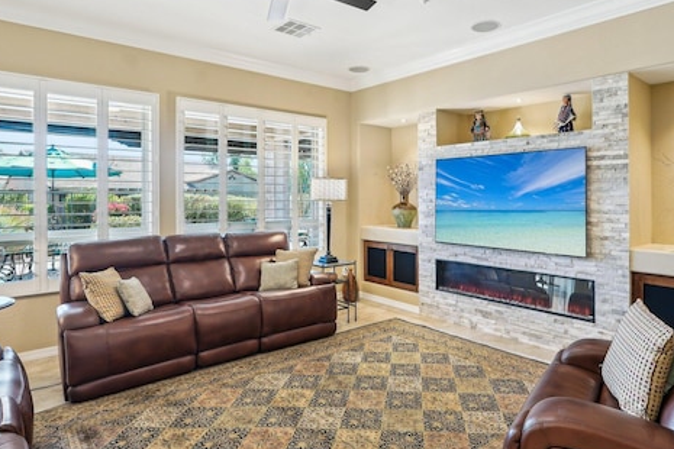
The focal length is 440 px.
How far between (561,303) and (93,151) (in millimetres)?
4726

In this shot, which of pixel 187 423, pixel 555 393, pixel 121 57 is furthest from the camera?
pixel 121 57

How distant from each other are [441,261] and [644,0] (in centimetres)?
319

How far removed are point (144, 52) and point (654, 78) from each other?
16.2 ft

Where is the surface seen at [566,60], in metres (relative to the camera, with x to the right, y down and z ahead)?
(2.11, -1.52, 3.77)

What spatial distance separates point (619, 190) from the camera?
3.53m

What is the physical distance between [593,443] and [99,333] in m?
3.19

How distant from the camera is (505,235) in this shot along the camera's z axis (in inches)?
172

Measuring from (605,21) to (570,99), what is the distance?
0.78 meters

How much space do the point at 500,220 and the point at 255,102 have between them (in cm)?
324

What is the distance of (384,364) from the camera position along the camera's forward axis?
377 cm

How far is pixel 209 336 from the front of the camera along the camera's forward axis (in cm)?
380

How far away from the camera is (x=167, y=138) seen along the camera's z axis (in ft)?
15.9

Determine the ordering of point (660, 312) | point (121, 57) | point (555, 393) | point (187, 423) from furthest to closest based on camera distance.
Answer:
1. point (121, 57)
2. point (660, 312)
3. point (187, 423)
4. point (555, 393)

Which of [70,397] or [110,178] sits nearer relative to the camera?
[70,397]

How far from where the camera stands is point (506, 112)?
4962mm

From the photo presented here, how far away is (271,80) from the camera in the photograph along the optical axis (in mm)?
5531

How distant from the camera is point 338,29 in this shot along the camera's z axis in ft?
13.9

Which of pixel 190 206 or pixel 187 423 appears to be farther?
pixel 190 206

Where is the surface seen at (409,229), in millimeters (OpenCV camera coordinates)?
(995, 58, 5870)

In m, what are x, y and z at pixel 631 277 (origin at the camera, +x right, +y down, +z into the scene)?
(2.48, 0.44, 3.52)

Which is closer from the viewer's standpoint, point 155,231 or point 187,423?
point 187,423

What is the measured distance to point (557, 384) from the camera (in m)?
2.14
